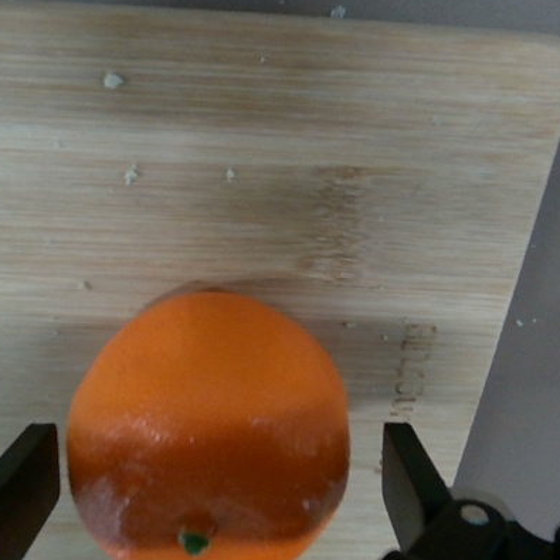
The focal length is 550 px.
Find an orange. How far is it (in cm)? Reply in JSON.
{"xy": [210, 430], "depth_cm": 12.0}
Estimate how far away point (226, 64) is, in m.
0.132
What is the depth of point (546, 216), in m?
0.166
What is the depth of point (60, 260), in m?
0.155
